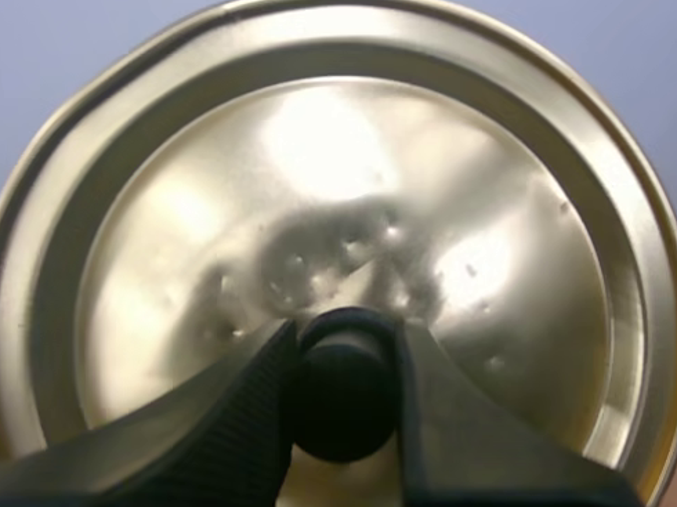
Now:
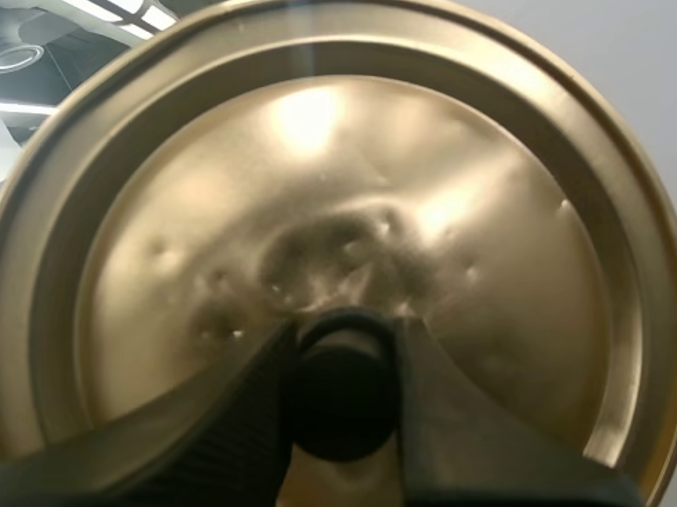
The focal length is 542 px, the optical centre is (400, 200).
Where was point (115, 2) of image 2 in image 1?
out of view
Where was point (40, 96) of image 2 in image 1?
out of view
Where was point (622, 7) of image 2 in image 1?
out of view
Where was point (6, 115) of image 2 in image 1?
out of view
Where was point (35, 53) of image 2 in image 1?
out of view
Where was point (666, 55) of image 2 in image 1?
out of view
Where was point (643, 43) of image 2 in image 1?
out of view
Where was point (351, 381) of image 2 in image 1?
moved
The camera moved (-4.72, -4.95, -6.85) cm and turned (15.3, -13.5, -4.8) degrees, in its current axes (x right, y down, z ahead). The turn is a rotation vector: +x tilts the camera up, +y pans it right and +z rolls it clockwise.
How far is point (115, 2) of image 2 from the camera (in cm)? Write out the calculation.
Same point in image 1: out of view, so can't triangulate
Depth by eye ~ 167.8 cm
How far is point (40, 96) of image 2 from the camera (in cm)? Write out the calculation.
Same point in image 1: out of view, so can't triangulate
Depth by eye ~ 226.4 cm
